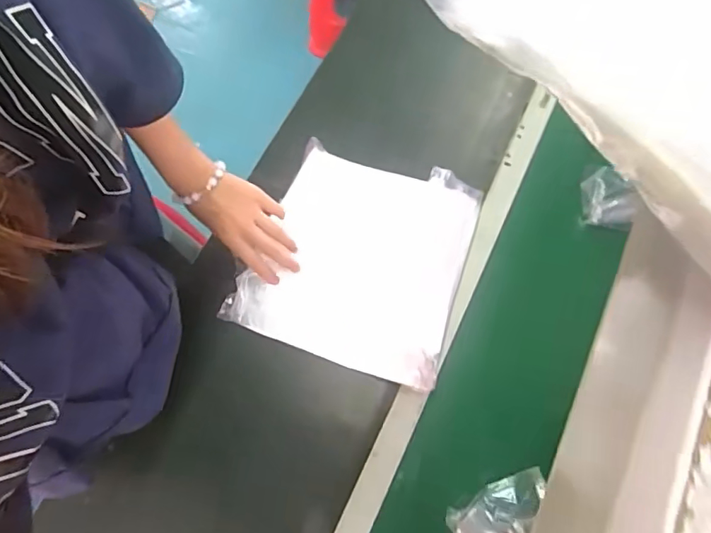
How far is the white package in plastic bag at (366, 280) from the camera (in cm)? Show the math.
Edge pixels: (223, 301), (438, 371)
True size ≈ 27.9 cm
Size in pixels = √((438 − 223)² + (371 − 301)²) = 226 px
Focal length ≈ 490 px
Depth = focal length × true size / size in pixels = 490 × 27.9 / 226 = 60.5 cm
